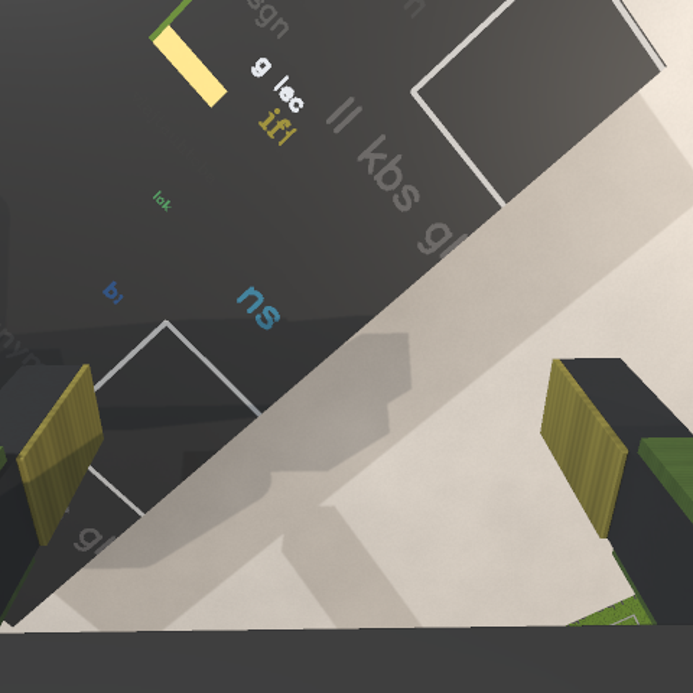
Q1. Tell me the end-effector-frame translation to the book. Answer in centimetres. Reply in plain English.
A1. I'd say 3.2 cm to the left, 3.3 cm up and 3.4 cm forward.

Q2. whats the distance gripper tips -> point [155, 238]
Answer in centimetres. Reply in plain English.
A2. I'd put it at 5.7 cm.

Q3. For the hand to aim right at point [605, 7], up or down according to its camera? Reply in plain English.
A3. Move the hand up.

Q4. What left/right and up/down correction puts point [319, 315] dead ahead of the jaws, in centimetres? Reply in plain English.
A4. Move 0.0 cm to the left and 0.6 cm up.

